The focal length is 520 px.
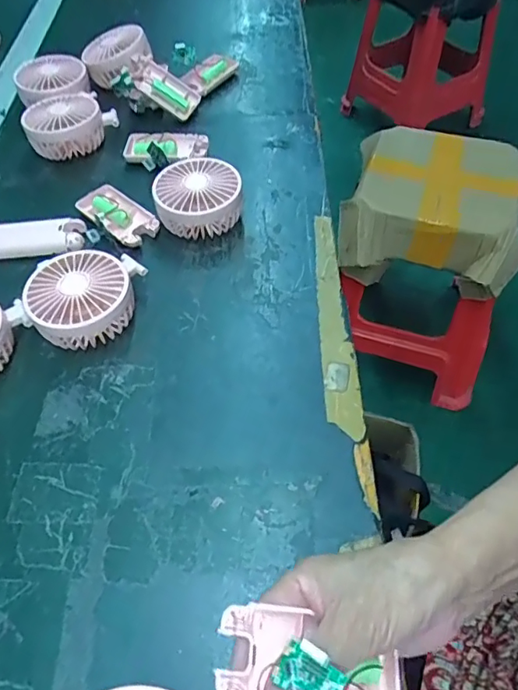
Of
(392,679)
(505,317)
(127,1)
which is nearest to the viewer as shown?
(392,679)

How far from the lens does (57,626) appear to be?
0.325 m

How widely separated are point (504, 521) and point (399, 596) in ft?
0.257

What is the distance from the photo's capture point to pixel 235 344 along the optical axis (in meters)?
0.452

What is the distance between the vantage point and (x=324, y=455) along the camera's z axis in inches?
15.19

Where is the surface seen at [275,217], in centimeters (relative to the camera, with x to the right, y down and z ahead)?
(1.7, -13.3, 54.6)

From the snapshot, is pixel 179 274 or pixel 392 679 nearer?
pixel 392 679

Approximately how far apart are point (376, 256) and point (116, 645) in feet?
2.634

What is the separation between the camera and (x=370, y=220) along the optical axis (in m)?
0.939

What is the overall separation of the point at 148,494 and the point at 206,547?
0.188 feet

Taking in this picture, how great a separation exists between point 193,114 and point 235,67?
12.8 centimetres

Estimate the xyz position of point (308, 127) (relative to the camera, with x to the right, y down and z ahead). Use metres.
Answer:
(0.061, -0.268, 0.645)

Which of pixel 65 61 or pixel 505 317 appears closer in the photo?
pixel 65 61

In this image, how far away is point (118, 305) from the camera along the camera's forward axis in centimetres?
43.0

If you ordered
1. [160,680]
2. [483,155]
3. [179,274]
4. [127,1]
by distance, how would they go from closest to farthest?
[160,680] < [179,274] < [127,1] < [483,155]

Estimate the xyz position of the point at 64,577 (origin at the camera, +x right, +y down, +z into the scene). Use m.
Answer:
(-0.127, 0.152, 0.342)

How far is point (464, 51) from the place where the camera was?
71.77 inches

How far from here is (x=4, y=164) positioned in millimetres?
624

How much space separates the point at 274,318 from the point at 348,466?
15.0 cm

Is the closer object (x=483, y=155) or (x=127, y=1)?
(x=127, y=1)

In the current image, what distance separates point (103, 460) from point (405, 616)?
23.6cm

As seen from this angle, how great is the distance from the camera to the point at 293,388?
16.69 inches

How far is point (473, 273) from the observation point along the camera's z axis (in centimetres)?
93.1
